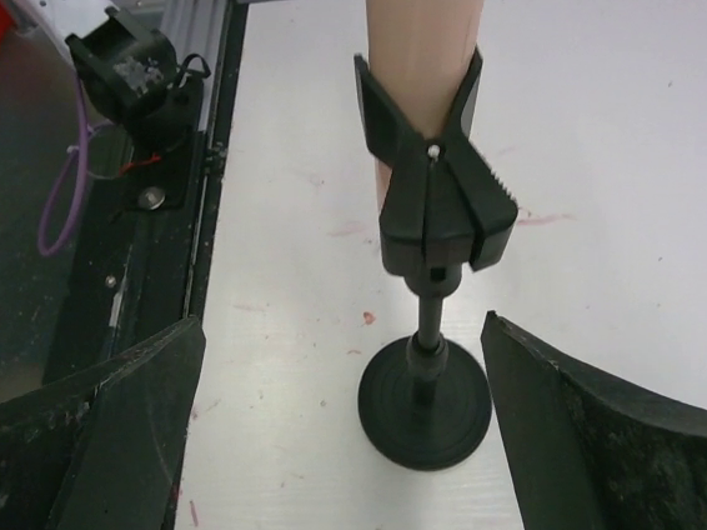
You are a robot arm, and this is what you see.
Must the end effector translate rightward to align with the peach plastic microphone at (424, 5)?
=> Yes.
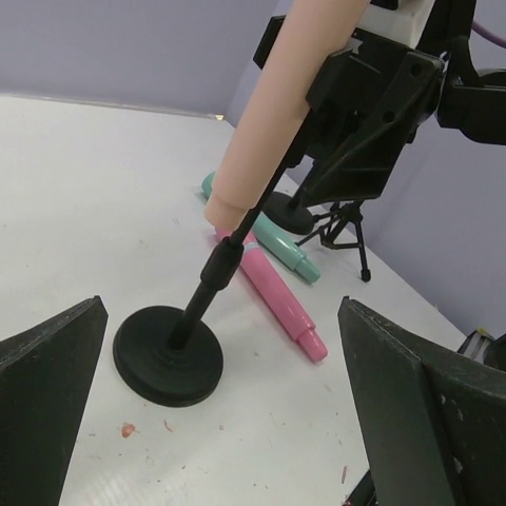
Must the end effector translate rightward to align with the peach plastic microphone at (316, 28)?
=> Yes.
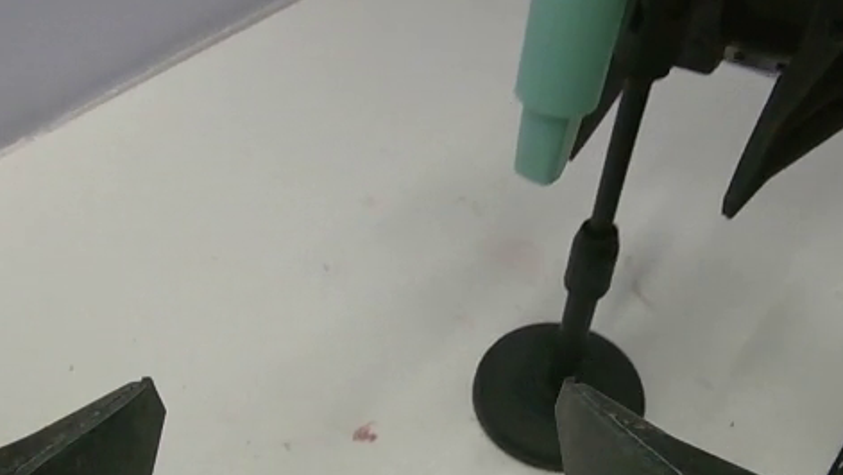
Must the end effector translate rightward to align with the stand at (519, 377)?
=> Yes.
